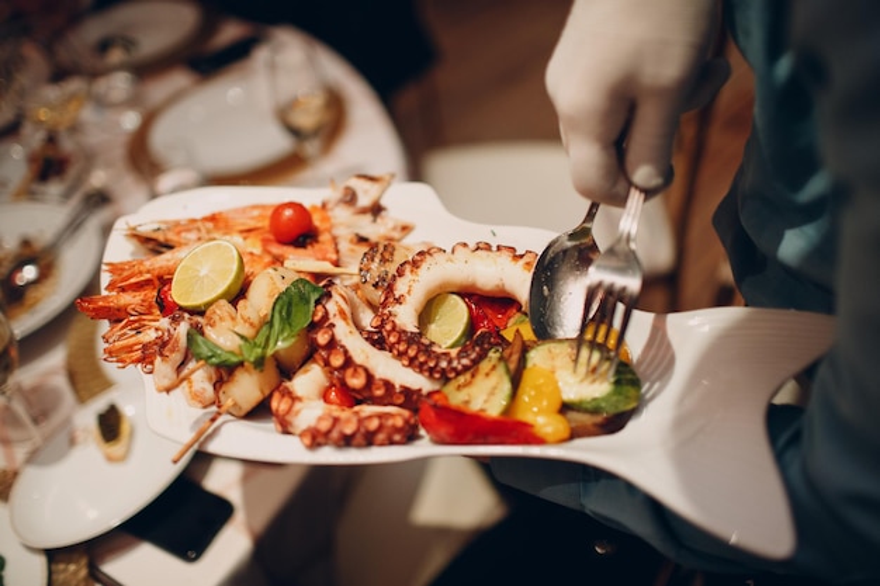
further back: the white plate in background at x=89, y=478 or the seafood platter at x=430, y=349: white plate in background
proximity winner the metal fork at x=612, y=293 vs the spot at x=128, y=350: metal fork at x=612, y=293
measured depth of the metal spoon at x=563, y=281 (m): 0.574
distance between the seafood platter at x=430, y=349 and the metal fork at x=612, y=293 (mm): 132
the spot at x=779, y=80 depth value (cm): 46.6
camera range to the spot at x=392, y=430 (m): 0.515
